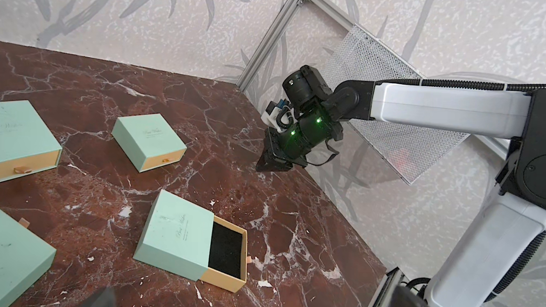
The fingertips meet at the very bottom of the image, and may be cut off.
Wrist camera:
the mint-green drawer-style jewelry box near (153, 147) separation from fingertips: 40.9 centimetres
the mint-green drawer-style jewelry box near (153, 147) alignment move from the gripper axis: left 16.5 centimetres; down 12.5 centimetres
